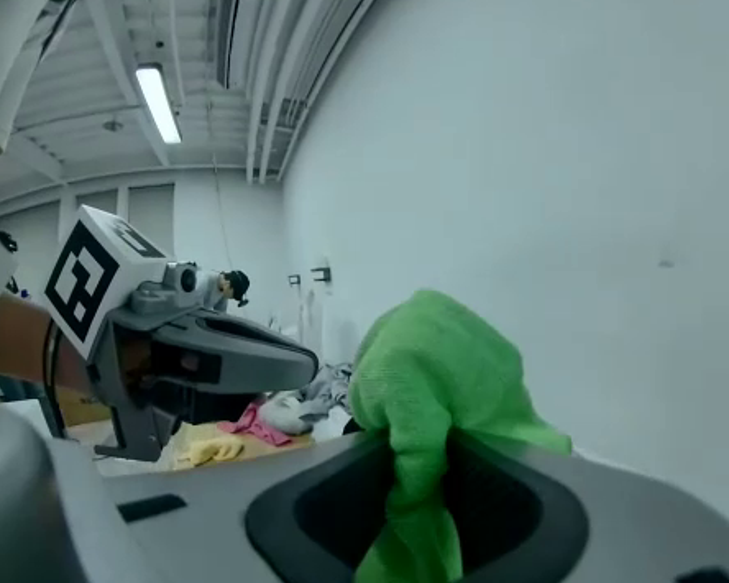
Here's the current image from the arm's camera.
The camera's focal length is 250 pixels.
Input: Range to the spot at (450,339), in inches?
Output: The camera is 4 inches from the spot at (450,339).
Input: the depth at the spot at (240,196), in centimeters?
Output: Roughly 326 centimeters from the viewpoint.
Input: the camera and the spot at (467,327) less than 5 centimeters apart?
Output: No
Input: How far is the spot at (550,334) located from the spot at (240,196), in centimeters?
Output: They're about 380 centimeters apart.
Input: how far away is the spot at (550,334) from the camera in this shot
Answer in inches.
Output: Looks like 16 inches.
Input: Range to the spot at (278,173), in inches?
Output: Maybe 134 inches.
